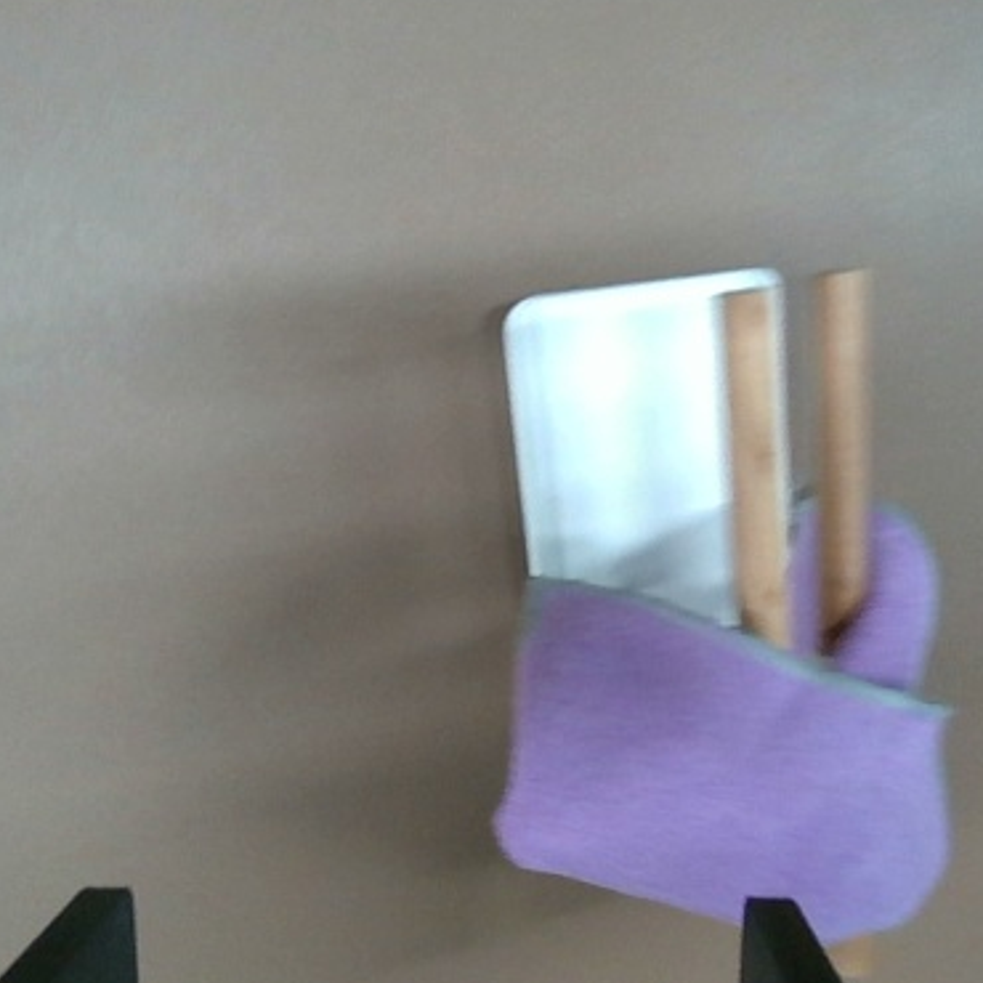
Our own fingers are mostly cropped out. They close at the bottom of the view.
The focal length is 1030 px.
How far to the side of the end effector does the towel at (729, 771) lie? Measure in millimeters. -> right by 71 millimeters
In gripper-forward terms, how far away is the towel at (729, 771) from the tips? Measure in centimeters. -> 11.7 centimeters
